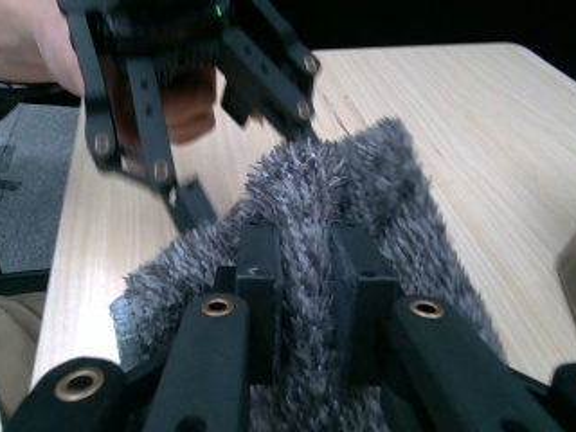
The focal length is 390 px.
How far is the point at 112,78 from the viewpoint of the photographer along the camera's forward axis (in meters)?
0.153

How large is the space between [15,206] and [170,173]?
1.277 meters

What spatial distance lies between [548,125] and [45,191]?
1284 millimetres

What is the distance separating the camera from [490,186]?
1.207 feet

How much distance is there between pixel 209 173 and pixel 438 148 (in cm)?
22.8

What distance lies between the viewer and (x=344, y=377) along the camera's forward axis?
79 mm

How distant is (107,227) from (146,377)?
10.04 inches

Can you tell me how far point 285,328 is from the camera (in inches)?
3.27

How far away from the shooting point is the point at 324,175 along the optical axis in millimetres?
100

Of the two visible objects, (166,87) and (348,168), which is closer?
(348,168)

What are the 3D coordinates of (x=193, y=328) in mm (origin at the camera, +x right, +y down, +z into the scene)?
(-15, 18, 61)

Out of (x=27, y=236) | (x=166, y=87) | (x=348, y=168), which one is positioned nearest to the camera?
(x=348, y=168)

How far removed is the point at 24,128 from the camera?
138.6 cm

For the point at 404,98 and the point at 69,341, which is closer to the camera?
the point at 69,341

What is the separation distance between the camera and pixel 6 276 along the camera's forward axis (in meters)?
0.451

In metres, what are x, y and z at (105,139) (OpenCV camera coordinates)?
(-0.064, -0.027, 0.133)

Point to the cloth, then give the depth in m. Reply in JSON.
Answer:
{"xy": [310, 261], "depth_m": 0.087}

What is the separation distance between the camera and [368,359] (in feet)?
0.252
